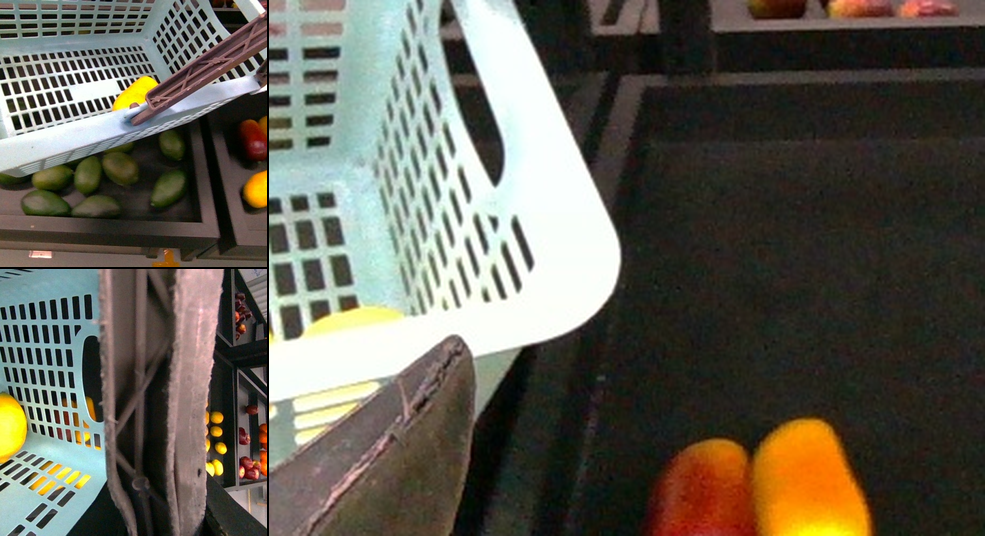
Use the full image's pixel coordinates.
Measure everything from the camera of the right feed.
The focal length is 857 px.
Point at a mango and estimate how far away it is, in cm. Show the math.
Location: (809, 506)
Opposite edges: (756, 521), (866, 502)
Size in pixels = √((866 - 756)² + (521 - 502)²) = 112 px
Actual size ≈ 6.6 cm
Distance = focal length · actual size / size in pixels = 857 · 6.6 / 112 = 50.5 cm
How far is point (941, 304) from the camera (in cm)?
71.4
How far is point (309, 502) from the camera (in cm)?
7.1
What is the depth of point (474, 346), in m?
0.24
